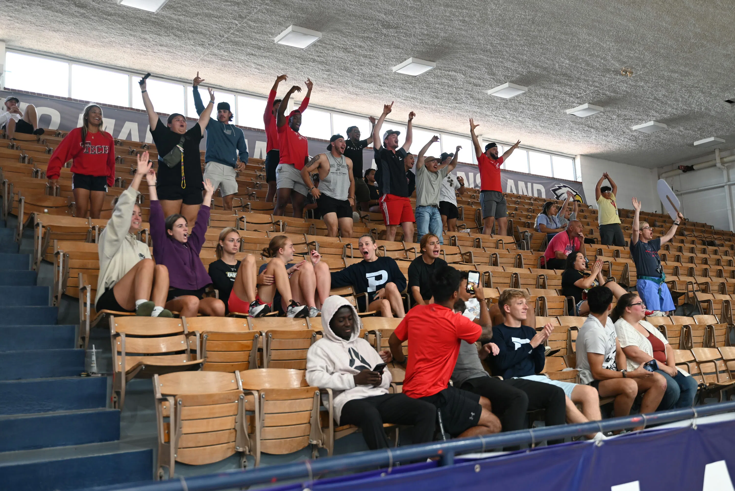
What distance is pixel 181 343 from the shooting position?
165 inches

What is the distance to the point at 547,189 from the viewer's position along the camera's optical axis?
17.1 meters

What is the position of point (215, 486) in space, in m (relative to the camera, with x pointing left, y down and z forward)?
(0.32, 0.52, 1.38)

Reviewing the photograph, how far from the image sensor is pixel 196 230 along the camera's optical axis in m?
5.36

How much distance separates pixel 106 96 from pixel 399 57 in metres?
5.42

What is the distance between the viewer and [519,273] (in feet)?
26.0

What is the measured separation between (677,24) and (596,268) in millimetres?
5218

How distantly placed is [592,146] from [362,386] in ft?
49.3

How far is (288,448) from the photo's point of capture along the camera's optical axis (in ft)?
11.9

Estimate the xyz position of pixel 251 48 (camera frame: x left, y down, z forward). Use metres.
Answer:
(1.93, -3.28, 10.70)

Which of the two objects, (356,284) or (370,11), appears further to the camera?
(370,11)

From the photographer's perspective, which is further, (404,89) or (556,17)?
(404,89)

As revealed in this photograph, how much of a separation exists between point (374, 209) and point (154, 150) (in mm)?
3685

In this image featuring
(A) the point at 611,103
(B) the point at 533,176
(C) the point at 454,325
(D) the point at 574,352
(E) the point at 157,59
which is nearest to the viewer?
(C) the point at 454,325

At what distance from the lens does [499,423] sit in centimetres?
387

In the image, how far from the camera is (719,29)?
10.2 meters

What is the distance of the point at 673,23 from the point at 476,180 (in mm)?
6272

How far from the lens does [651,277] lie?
813 cm

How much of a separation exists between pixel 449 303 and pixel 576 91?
397 inches

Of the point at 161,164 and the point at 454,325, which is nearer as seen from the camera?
the point at 454,325

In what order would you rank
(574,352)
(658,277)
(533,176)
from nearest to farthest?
(574,352) → (658,277) → (533,176)

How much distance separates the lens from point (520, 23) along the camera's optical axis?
9.76 metres

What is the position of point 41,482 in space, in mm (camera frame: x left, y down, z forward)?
(1526, 1110, 3008)
